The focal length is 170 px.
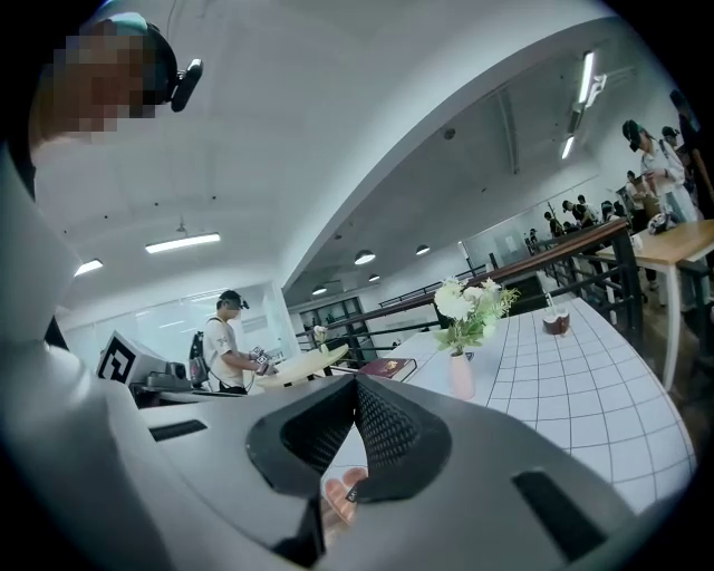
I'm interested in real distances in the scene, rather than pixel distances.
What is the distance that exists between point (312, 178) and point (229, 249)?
2526 millimetres

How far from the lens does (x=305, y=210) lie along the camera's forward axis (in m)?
2.322

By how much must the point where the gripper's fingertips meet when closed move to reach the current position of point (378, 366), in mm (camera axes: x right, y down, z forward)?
(103, 292, 594)

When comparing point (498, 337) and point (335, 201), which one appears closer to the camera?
point (498, 337)

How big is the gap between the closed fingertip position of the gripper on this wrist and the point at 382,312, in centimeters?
153.5

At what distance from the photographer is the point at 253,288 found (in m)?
3.514

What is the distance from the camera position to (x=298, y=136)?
1.873 m

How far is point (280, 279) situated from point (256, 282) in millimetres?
562

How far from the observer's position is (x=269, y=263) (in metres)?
3.626

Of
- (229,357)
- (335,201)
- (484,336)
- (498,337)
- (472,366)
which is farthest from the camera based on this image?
(335,201)

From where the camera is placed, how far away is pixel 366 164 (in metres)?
1.302

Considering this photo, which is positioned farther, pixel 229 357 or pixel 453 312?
pixel 229 357

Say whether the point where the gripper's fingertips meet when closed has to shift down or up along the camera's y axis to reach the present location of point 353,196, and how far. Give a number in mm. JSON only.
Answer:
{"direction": "up", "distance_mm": 974}

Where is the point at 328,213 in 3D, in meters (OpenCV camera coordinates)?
(-0.331, -0.872, 1.851)

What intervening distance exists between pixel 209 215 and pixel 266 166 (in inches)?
60.22

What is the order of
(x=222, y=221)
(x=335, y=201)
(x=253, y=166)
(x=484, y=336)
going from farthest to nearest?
(x=222, y=221) → (x=253, y=166) → (x=335, y=201) → (x=484, y=336)

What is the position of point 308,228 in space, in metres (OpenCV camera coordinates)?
(-0.701, -0.872, 2.306)

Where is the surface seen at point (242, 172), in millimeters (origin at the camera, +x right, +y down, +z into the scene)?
(-1833, -1865, 2076)

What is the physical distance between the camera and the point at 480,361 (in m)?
0.469

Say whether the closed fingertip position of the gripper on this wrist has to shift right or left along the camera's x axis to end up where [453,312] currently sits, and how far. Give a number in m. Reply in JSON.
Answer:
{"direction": "right", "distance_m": 0.221}

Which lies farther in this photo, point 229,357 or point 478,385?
point 229,357

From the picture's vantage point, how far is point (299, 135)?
186.1 centimetres

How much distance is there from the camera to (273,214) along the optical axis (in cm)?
326.5

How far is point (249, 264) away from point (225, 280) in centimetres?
61.0

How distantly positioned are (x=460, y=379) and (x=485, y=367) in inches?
7.00

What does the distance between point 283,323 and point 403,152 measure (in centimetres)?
380.8

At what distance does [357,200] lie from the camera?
5.362 feet
